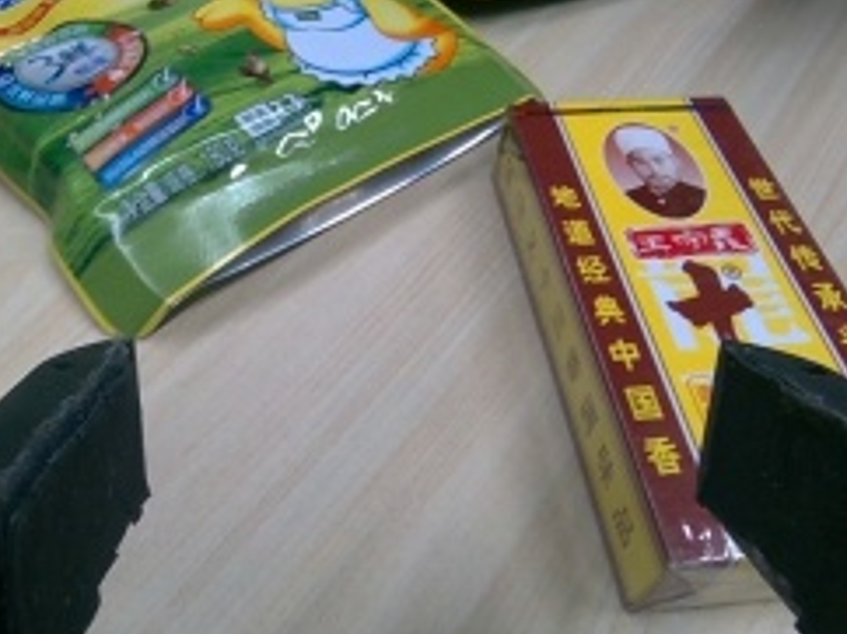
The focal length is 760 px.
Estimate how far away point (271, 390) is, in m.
0.166
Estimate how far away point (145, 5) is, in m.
0.216
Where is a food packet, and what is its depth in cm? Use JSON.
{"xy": [204, 78], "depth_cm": 19.4}
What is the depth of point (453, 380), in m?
0.169
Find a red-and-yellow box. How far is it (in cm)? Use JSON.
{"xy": [670, 253], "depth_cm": 16.1}
